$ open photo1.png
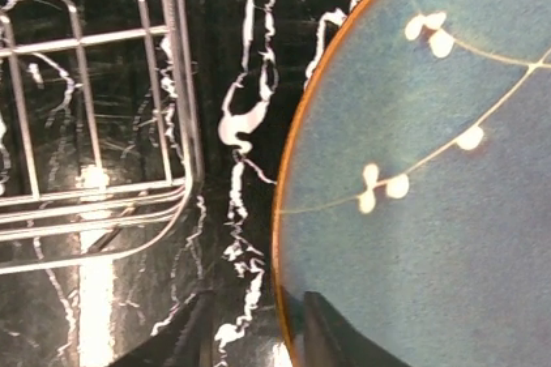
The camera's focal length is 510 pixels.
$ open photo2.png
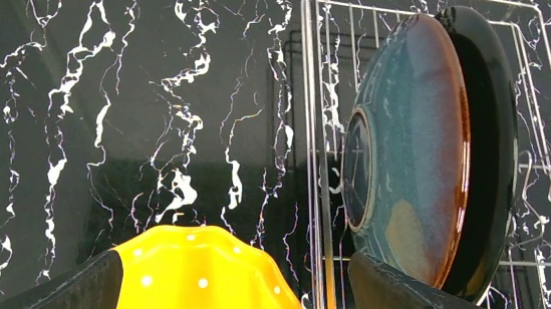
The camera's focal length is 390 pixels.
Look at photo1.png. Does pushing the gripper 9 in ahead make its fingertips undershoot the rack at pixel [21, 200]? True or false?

False.

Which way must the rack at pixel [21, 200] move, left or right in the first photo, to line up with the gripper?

right

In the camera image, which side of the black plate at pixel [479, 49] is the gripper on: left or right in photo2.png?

left

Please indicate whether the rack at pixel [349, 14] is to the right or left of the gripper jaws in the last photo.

right

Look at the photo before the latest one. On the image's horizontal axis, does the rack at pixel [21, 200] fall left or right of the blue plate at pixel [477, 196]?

left

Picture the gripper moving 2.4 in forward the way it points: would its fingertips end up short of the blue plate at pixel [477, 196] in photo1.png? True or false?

False.

